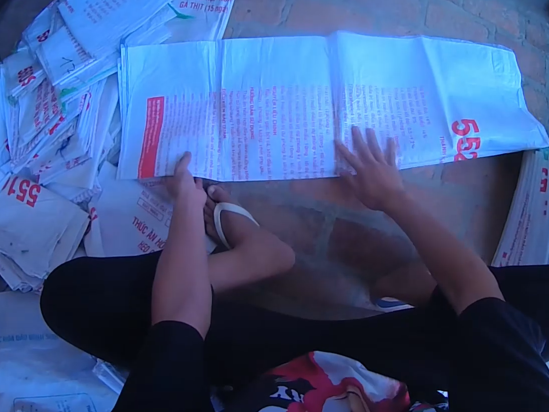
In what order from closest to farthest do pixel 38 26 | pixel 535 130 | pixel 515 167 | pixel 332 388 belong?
pixel 332 388 → pixel 535 130 → pixel 515 167 → pixel 38 26

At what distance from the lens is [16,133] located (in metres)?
0.62

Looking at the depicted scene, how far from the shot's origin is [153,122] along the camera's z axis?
26.72 inches

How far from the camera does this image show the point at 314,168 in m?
0.65

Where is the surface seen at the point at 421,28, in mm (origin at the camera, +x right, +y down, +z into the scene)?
(373, -448, 621)

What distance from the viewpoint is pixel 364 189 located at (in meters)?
0.57

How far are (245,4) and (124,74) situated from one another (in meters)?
0.35

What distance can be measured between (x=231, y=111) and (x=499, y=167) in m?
0.67

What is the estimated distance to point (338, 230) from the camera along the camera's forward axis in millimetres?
674

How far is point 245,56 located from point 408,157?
0.43 metres

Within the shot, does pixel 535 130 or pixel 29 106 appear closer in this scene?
pixel 535 130

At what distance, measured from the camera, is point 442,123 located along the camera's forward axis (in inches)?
23.08

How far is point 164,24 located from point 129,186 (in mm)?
423

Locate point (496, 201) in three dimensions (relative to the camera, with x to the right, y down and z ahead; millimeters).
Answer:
(558, -2, 628)

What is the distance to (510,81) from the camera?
1.952ft

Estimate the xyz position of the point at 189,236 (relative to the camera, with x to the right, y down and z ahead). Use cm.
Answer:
(-13.7, 4.9, 48.1)

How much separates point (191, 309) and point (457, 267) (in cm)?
34.7

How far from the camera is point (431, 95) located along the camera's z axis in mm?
599

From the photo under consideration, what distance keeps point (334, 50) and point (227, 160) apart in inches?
13.83

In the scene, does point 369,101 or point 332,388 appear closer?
point 332,388

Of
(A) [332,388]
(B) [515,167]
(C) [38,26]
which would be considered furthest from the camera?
(C) [38,26]

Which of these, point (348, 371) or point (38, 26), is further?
point (38, 26)

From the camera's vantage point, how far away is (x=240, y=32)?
26.32 inches
